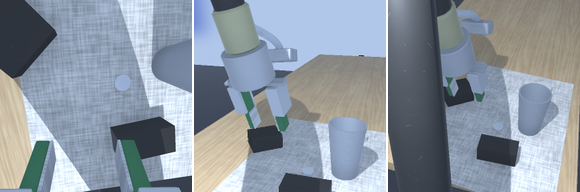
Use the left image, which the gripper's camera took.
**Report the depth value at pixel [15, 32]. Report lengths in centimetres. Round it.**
Somewhere near 15 centimetres.

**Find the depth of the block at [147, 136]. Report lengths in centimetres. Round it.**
Maybe 20 centimetres.

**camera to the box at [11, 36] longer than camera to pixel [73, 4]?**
no

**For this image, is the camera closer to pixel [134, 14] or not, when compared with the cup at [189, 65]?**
no

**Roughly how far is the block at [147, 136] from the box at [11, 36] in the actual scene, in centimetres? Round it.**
Somewhere around 20 centimetres.

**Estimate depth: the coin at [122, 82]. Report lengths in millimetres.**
Depth: 213 millimetres.

